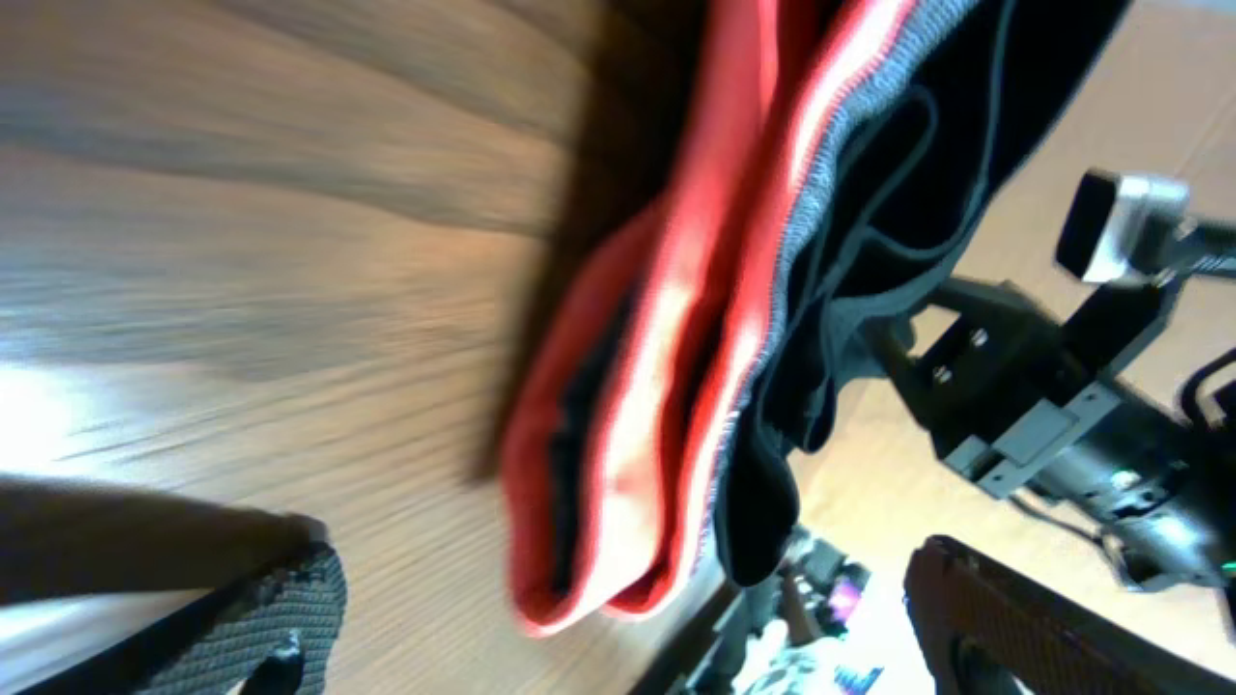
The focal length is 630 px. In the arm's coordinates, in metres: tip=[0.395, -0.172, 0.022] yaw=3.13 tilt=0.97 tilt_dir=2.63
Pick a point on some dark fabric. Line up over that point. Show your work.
Dark fabric: at (912, 242)
Spot straight below the gripper: (447, 438)
Offset right in the image ≈ 0.096 m
Offset up in the image ≈ 0.005 m
Image right, in the arm's axes = (cos(yaw), sin(yaw)) = (cos(3.13), sin(3.13)) = (-1.000, 0.012)
Image up, in the arm's axes = (-sin(yaw), cos(yaw)) = (-0.012, -1.000)
Move = offset right × image right + offset up × image up = 0.096 × (-1.000, 0.012) + 0.005 × (-0.012, -1.000) = (-0.096, -0.004) m
New position = tip + move = (0.395, -0.172) + (-0.096, -0.004) = (0.299, -0.176) m
Distance to move = √((-0.096)² + (-0.004)²) = 0.096 m
Lined up before moving (within 0.02 m)? 0.096 ≥ 0.02, so no
